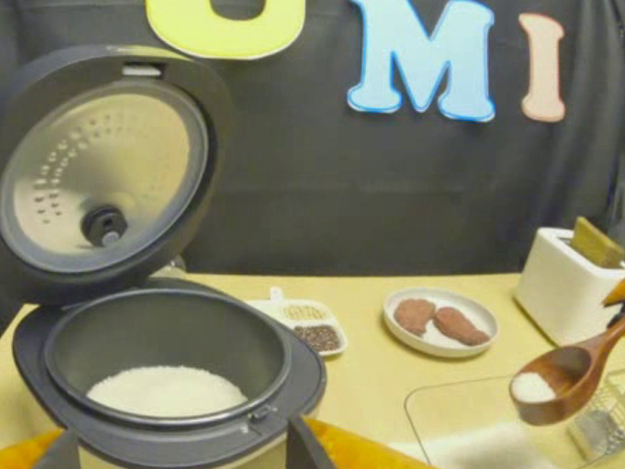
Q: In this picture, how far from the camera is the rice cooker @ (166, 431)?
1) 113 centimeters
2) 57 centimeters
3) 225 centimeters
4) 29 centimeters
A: 4)
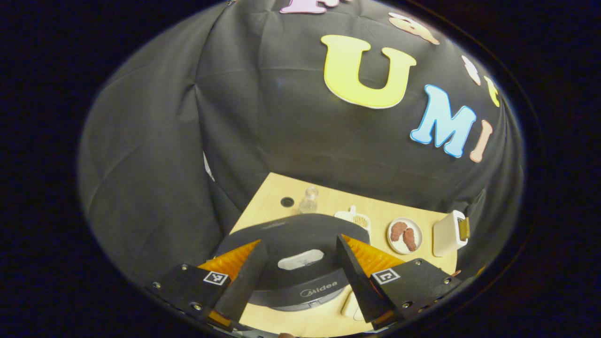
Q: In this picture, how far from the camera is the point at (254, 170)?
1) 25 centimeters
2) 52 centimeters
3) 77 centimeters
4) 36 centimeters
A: 3)
